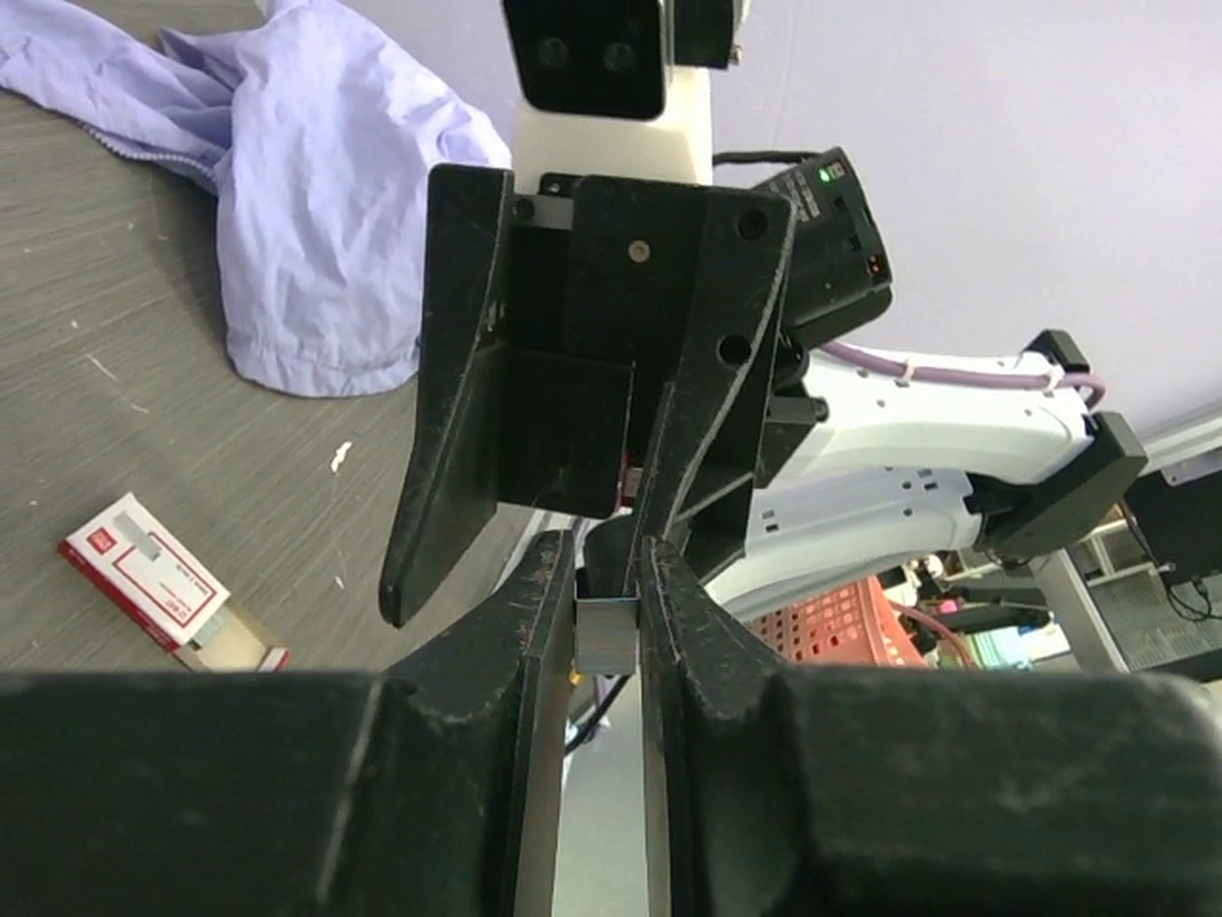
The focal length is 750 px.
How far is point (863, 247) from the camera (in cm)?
26.5
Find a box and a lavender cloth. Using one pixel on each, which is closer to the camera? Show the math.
Box: pixel (121, 549), depth ≈ 33.8 cm
Lavender cloth: pixel (316, 128), depth ≈ 47.7 cm
Compare the depths: 33.8 < 47.7
Closer: box
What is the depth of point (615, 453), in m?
0.227
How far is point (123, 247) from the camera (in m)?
0.421
